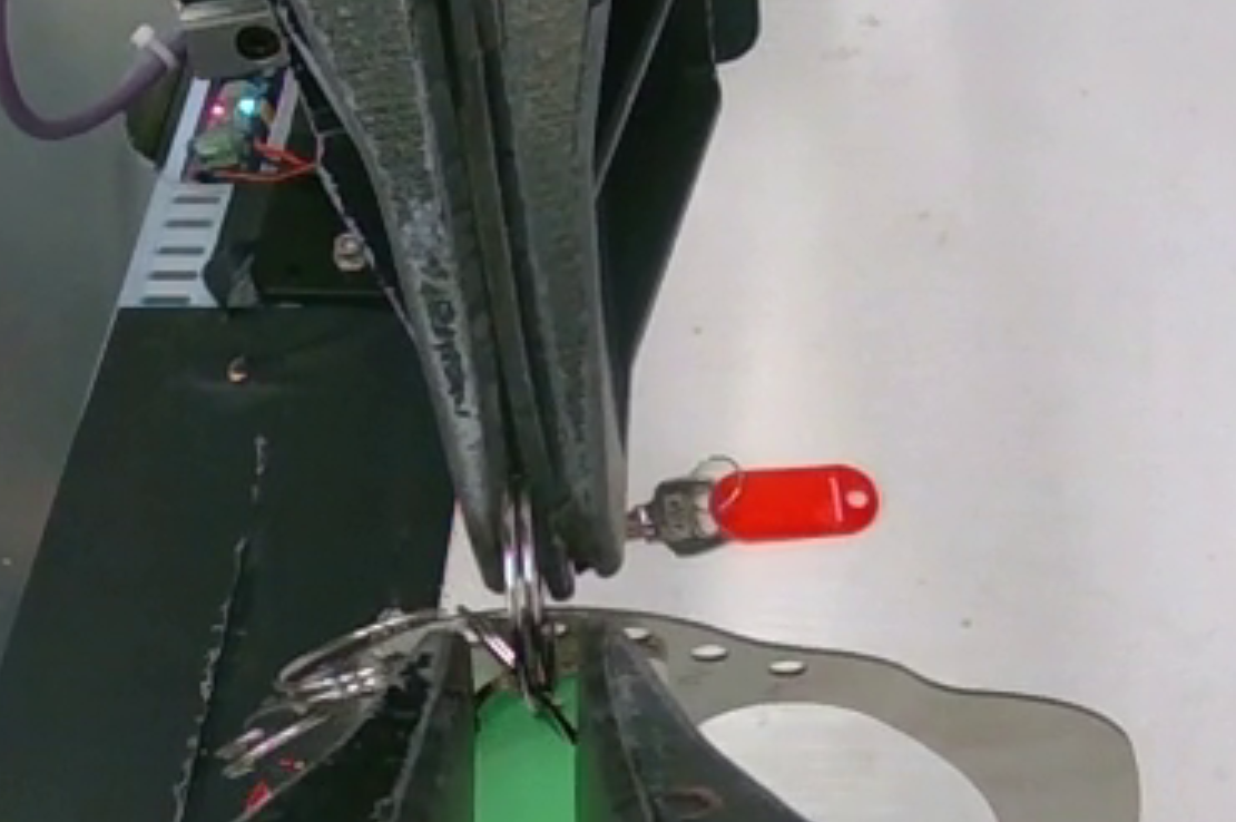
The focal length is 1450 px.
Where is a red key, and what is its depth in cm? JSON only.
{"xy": [776, 502], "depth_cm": 41.5}
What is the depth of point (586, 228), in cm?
14.3
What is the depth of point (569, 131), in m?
0.141
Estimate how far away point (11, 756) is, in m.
0.403
